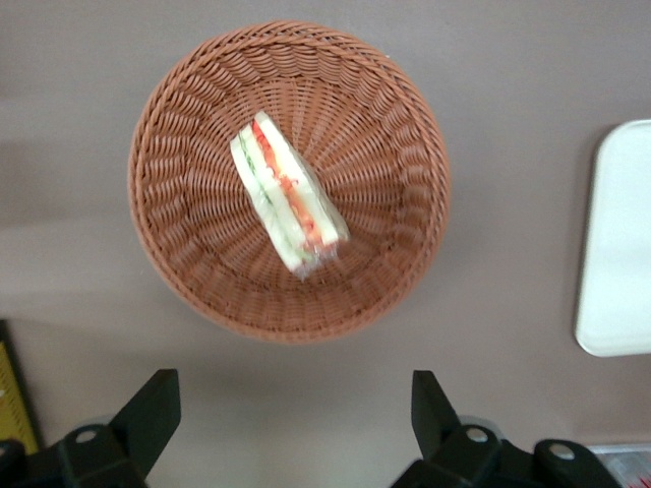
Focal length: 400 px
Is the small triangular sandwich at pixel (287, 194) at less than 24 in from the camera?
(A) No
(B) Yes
(B)
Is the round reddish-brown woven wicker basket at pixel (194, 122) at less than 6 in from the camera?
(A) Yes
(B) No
(B)
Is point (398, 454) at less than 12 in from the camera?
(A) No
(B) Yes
(A)
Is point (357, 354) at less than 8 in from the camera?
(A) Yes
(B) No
(B)
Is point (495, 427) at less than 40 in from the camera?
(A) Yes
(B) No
(A)
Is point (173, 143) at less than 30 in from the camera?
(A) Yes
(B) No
(A)
